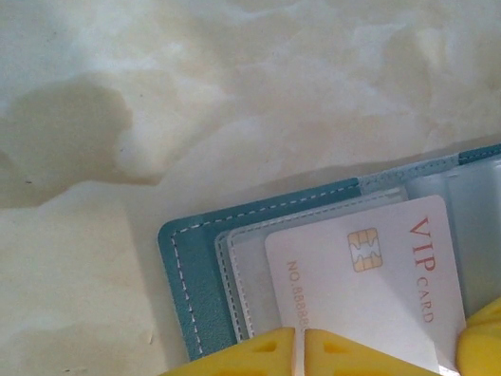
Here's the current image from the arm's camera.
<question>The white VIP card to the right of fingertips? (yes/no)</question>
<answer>yes</answer>
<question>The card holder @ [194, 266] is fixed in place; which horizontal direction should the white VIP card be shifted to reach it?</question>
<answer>left</answer>
